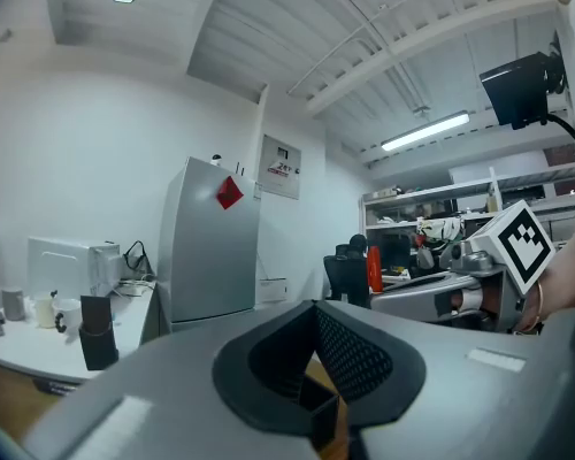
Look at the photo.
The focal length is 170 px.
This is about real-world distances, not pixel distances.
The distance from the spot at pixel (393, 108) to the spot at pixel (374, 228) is 6.0 feet.
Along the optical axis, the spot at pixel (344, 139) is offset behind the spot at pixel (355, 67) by 4.5 feet.
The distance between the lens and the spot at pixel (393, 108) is 5.7 feet.
